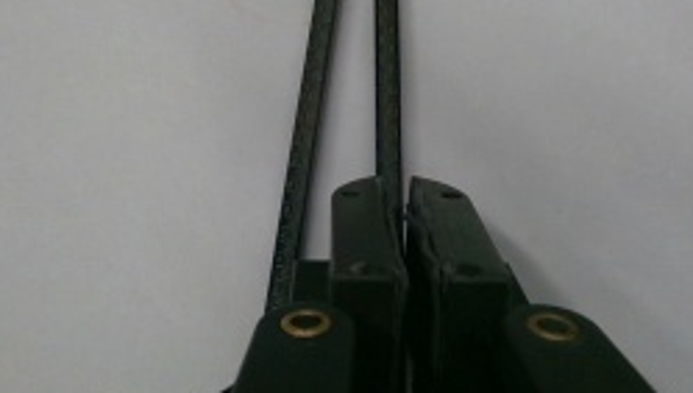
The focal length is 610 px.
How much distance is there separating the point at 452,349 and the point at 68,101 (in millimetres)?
101

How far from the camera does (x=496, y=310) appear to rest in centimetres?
7.1

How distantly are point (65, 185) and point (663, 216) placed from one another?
11.6cm

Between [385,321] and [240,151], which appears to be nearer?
[385,321]

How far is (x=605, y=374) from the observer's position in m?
0.06

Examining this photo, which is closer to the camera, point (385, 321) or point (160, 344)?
point (385, 321)

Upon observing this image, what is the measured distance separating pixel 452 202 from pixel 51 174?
84 millimetres

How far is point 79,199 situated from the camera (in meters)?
0.12

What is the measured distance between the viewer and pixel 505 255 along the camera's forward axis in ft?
0.37

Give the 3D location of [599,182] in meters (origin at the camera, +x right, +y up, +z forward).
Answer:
(0.048, 0.003, 0.115)

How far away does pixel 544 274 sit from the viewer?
0.359 ft

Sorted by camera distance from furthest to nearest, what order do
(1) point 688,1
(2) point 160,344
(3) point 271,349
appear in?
1. (1) point 688,1
2. (2) point 160,344
3. (3) point 271,349

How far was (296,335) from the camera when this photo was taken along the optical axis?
66 mm

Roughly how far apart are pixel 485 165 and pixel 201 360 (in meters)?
0.06

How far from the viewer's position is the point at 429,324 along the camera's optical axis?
7.6 centimetres

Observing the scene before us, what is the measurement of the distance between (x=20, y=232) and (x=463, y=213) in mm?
88

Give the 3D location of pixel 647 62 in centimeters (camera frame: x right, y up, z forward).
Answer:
(6.2, 2.8, 12.5)

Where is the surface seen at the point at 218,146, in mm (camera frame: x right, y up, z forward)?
(-26, 10, 124)

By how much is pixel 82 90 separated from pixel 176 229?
0.135 feet

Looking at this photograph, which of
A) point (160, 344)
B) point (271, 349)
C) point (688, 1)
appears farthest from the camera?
point (688, 1)

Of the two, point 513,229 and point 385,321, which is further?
point 513,229

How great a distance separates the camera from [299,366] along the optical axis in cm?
6.1

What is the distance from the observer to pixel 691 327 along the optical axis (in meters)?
0.10
